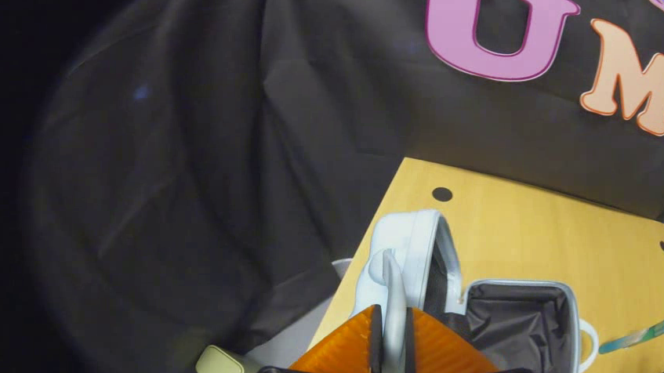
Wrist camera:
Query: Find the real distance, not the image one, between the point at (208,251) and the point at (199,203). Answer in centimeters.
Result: 15.9cm
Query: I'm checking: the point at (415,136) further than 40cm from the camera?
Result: Yes
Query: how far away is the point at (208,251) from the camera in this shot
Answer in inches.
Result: 24.3in
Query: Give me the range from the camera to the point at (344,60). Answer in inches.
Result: 20.5in
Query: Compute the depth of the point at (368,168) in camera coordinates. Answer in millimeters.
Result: 787mm
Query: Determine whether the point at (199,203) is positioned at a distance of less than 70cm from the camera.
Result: Yes
